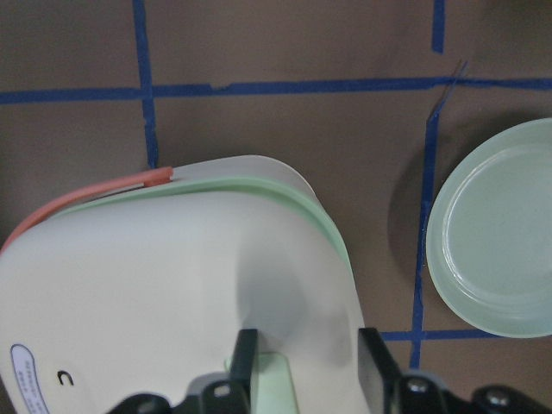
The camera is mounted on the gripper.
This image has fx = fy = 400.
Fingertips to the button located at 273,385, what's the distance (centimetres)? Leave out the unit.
2.0

